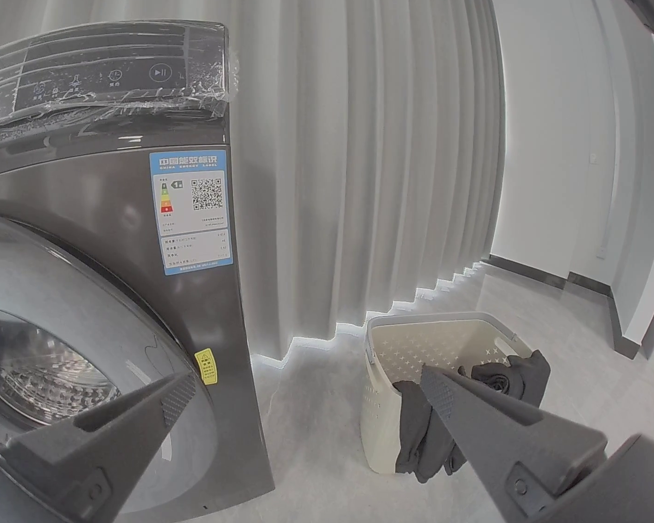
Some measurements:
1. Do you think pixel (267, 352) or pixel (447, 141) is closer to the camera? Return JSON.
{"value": "pixel (267, 352)"}
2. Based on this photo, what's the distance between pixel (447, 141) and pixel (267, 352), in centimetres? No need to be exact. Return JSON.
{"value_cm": 136}
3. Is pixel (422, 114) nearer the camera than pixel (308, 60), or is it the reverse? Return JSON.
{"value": "pixel (308, 60)"}
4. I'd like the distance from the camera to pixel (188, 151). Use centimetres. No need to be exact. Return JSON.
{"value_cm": 17}
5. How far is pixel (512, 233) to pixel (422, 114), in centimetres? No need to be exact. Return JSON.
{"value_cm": 148}
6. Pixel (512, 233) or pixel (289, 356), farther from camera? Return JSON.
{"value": "pixel (512, 233)"}
